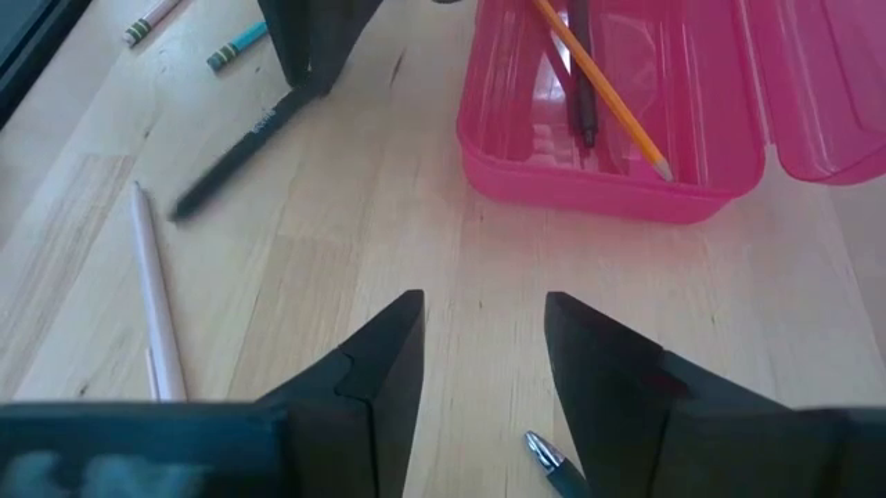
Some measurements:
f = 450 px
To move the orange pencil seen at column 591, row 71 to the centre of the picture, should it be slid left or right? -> left
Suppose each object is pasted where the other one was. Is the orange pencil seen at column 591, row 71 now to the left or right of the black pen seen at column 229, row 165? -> left
